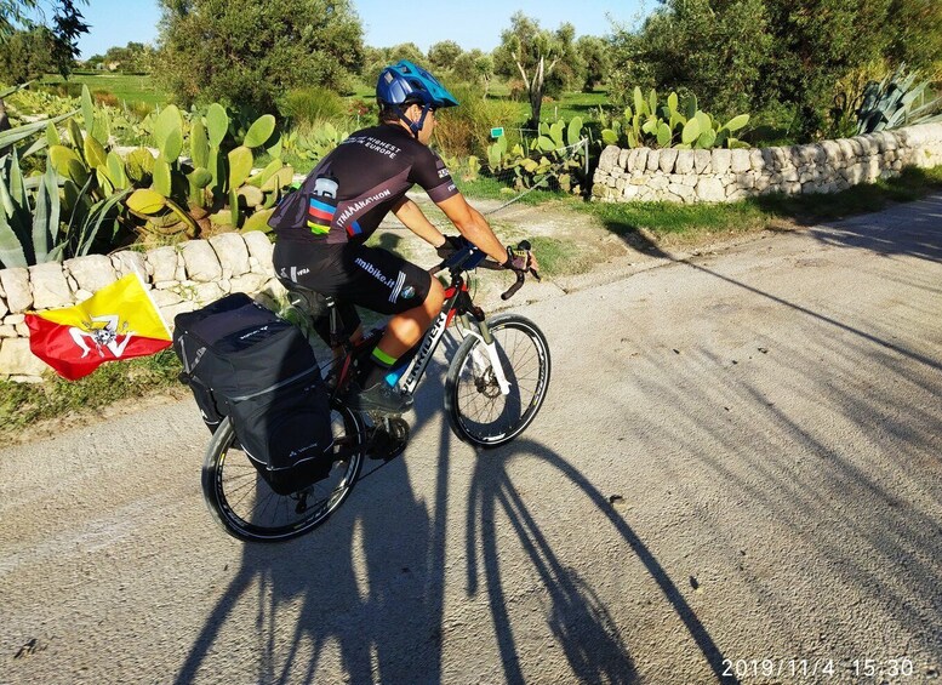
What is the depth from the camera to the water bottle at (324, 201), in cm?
310.2
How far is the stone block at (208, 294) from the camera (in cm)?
553.5
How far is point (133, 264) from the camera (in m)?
5.074
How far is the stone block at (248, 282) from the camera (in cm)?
577.3
